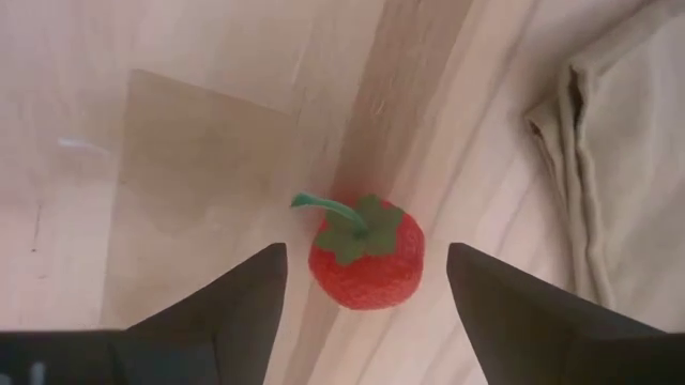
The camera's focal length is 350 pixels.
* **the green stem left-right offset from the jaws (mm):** 16 to the left
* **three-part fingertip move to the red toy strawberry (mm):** 2 to the left / 3 up / 2 back
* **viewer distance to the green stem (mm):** 103
